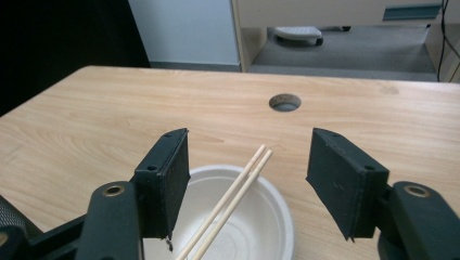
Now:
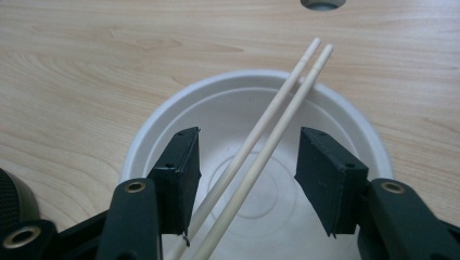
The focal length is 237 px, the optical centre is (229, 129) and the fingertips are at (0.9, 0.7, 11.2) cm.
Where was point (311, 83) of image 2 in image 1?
[255, 176]
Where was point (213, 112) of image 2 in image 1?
[194, 192]
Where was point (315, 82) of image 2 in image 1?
[258, 176]
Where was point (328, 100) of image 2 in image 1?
[264, 188]
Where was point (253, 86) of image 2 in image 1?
[221, 175]
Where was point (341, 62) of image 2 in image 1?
[292, 153]
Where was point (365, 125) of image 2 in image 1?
[284, 208]
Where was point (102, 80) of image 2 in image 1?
[118, 160]
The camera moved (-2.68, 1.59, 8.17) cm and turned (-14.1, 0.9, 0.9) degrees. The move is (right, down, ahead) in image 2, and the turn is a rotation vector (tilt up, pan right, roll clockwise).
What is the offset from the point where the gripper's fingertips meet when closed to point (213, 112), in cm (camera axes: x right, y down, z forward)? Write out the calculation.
Same point in image 1: (194, 192)
Lens distortion: small
Without the rotation = (194, 192) rotated by (14.1, -0.9, -0.9) degrees = (192, 133)
Disparity in x = 192 − 213 = -21 px
Pixels from centre = 192 − 229 = -37 px
Depth = (focal length × move right − pixels from centre × move ahead) ÷ disparity = (237 × (-2.68) − (-37) × 8.17) ÷ (-21) = (-635.16 − (-302.29)) ÷ (-21) = -332.87 ÷ (-21) = 15.9 cm
Right of the camera = (x − centre x) × depth ÷ focal length = (213 − 229) × 15.9 ÷ 237 = -1.1 cm
Down from the camera = (y − centre y) × depth ÷ focal length = (112 − 129) × 15.9 ÷ 237 = -1.1 cm
Offset = (right, down, depth) − fingertips = (-1.1, -1.1, 15.9) − (0.9, 0.7, 11.2) = (-2.0, -1.8, 4.7) cm
Would closing now pinch that exact spot? no
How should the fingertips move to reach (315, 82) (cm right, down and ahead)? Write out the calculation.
Same point in image 1: (258, 176)
Lens distortion: small
Without the rotation = (258, 176) rotated by (14.1, -0.9, -0.9) degrees = (254, 117)
Disparity in x = 254 − 315 = -61 px
Pixels from centre = 254 − 229 = 25 px
Depth = (focal length × move right − pixels from centre × move ahead) ÷ disparity = (237 × (-2.68) − 25 × 8.17) ÷ (-61) = (-635.16 − 204.25) ÷ (-61) = -839.41 ÷ (-61) = 13.8 cm
Right of the camera = (x − centre x) × depth ÷ focal length = (315 − 229) × 13.8 ÷ 237 = 5.0 cm
Down from the camera = (y − centre y) × depth ÷ focal length = (82 − 129) × 13.8 ÷ 237 = -2.7 cm
Offset = (right, down, depth) − fingertips = (5.0, -2.7, 13.8) − (0.9, 0.7, 11.2) = (4.1, -3.4, 2.6) cm
Would closing now pinch that exact spot? no
